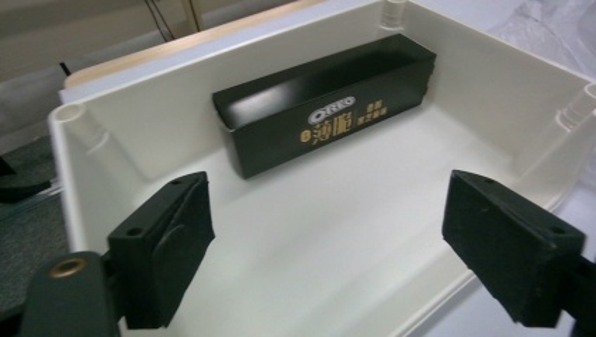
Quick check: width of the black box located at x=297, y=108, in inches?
2.7
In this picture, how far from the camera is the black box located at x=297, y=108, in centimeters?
22.4
